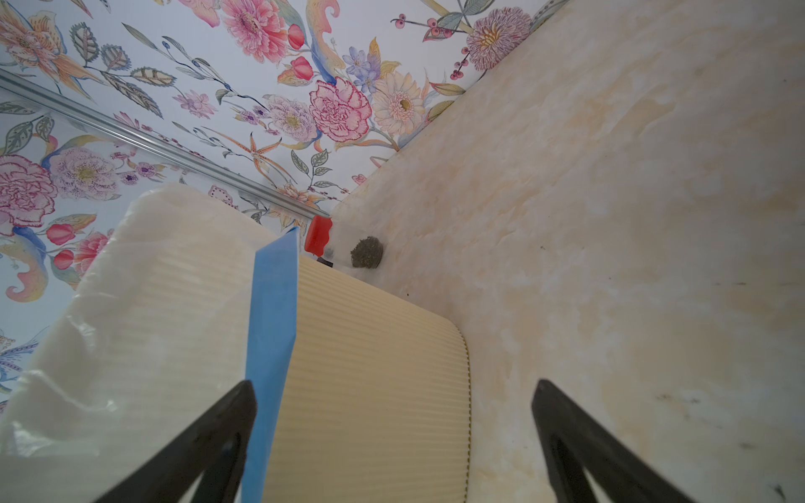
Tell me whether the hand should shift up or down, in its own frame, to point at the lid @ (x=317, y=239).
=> In the gripper frame, the vertical direction toward the lid @ (x=317, y=239) is down.
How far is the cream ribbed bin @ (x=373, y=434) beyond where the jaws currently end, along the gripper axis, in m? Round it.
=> The cream ribbed bin @ (x=373, y=434) is 0.06 m ahead.
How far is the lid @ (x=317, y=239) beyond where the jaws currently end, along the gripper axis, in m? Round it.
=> The lid @ (x=317, y=239) is 0.38 m ahead.
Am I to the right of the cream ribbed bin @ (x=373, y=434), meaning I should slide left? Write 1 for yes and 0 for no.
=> 1
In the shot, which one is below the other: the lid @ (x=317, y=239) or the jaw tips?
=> In the shot, the jaw tips are below the lid @ (x=317, y=239).
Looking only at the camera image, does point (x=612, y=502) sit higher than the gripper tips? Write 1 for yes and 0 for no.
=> 0.
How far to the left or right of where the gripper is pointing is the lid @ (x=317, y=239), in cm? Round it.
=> 14 cm left.
